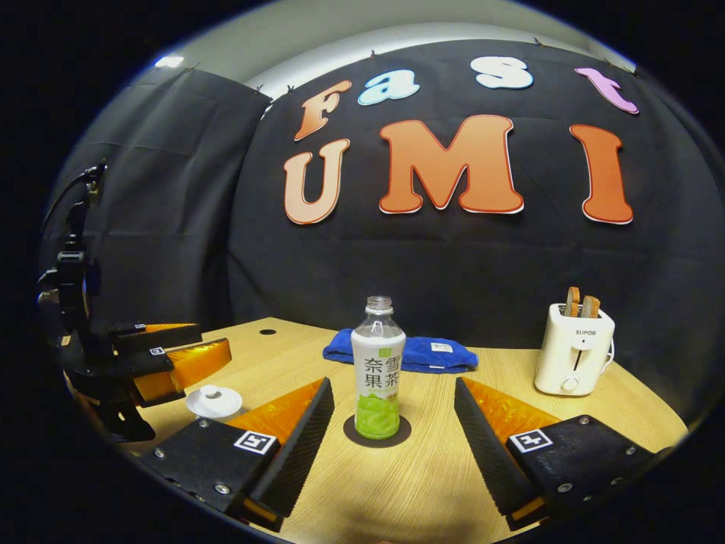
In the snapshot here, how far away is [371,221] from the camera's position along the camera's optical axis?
1.976 ft

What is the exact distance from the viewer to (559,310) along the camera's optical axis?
334 millimetres

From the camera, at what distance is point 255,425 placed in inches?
3.21

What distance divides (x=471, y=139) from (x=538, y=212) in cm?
24.9

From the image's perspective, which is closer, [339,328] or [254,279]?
[339,328]

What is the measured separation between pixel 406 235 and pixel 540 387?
1.514 feet

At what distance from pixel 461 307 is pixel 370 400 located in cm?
36.7

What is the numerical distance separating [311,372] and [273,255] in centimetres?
50.9

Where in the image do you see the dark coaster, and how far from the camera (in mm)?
(381,443), 217 mm

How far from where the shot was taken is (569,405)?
20.9cm

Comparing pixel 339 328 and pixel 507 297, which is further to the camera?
pixel 339 328

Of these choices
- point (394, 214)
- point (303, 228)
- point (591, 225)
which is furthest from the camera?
point (303, 228)

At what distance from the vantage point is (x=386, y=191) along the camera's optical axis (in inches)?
22.69

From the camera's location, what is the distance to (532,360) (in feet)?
1.302

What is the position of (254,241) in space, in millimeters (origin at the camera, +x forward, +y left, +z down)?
(847, 412, -131)

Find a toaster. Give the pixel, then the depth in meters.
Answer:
[575, 348], 0.224 meters

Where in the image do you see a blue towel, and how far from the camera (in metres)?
(428,355), 0.439 metres

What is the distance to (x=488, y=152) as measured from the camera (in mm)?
429

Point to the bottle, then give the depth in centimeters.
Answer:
(377, 369), 21.5 centimeters

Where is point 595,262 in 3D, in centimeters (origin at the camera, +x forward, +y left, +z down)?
(33.0, -48.3, -2.8)

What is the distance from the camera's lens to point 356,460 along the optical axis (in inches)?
7.38
